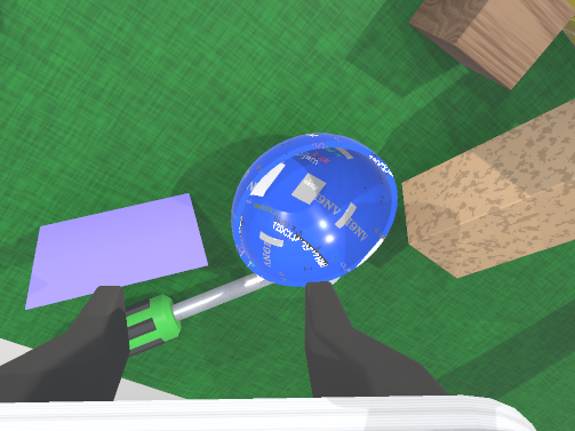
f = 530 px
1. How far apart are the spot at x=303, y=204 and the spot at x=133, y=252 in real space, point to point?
10 cm
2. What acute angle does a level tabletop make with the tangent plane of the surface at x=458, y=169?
90°
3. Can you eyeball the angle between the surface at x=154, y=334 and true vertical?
83°
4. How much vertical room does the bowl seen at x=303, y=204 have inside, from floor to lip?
3 cm
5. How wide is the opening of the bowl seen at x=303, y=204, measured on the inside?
8 cm
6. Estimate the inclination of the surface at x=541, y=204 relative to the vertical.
62°
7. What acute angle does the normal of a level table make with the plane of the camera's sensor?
52°
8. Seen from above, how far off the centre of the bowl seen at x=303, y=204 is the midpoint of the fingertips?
8 cm
